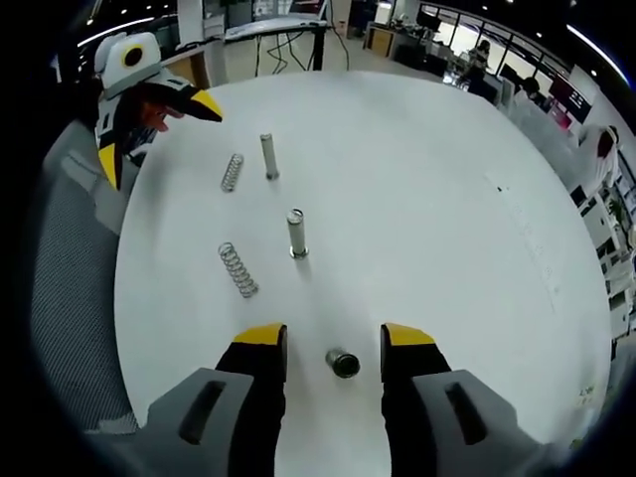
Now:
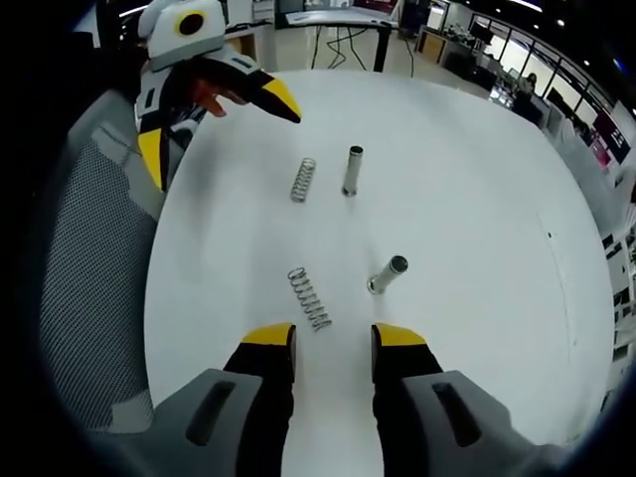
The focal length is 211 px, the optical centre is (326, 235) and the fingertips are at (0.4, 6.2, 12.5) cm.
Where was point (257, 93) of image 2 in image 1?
[188, 104]
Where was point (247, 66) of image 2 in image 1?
[179, 83]
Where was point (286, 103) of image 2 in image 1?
[210, 108]
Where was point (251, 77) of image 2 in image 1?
[182, 92]
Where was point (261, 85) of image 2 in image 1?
[190, 97]
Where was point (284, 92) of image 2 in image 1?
[209, 99]
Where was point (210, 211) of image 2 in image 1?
[161, 216]
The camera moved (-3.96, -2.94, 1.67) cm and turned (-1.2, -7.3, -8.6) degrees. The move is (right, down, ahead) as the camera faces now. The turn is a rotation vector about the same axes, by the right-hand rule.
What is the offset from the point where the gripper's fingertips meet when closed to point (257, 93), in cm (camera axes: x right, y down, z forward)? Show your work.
Same point in image 1: (188, 104)
Lens distortion: too large to triangulate
Depth ≈ 14.7 cm
Right of the camera ≈ -6.0 cm
Down from the camera ≈ -12.4 cm
From the fingertips = (right, down, depth) - fingertips = (-6.0, -12.4, 14.7) - (0.4, 6.2, 12.5) = (-6.4, -18.6, 2.2) cm
Would closing now pinch that exact spot? no
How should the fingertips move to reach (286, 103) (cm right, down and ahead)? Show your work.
Same point in image 1: (210, 108)
Lens distortion: too large to triangulate
Depth ≈ 15.1 cm
Right of the camera ≈ -3.3 cm
Down from the camera ≈ -11.1 cm
From the fingertips = (right, down, depth) - fingertips = (-3.3, -11.1, 15.1) - (0.4, 6.2, 12.5) = (-3.7, -17.3, 2.6) cm
Would closing now pinch that exact spot? no
